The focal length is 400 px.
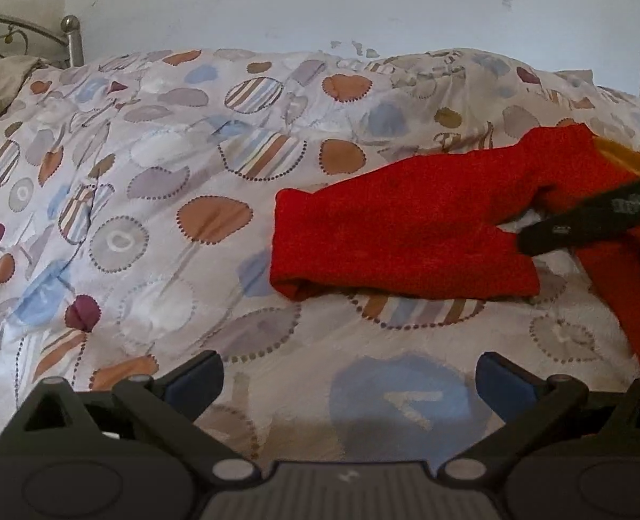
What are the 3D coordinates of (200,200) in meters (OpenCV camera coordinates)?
(-0.101, -0.049, 0.321)

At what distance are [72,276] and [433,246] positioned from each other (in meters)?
0.280

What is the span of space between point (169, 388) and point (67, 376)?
0.152m

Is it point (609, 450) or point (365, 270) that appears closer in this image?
point (609, 450)

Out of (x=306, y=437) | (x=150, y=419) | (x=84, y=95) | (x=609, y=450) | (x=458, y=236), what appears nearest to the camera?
(x=609, y=450)

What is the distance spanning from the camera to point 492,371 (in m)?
0.118

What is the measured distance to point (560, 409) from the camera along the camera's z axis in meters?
0.072

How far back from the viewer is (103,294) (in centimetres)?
26.2

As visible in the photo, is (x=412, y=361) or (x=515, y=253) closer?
(x=412, y=361)

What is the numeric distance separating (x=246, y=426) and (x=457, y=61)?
56.2cm

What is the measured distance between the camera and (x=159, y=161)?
0.343 meters

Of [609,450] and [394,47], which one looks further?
[394,47]

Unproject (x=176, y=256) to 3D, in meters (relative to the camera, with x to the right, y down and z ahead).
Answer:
(-0.106, -0.002, 0.280)

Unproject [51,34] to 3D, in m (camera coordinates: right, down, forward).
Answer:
(-1.110, -0.899, 1.124)

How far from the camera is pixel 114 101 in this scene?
1.558ft

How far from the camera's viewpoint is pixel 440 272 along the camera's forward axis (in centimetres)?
22.4

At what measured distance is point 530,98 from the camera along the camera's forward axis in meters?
0.459

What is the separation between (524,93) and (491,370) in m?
0.500

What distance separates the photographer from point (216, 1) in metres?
1.180

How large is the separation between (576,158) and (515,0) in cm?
114.5

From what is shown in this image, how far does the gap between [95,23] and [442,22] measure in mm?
1385

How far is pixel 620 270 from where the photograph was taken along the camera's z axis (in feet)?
0.686

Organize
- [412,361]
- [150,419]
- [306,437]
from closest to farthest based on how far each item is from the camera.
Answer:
1. [150,419]
2. [306,437]
3. [412,361]
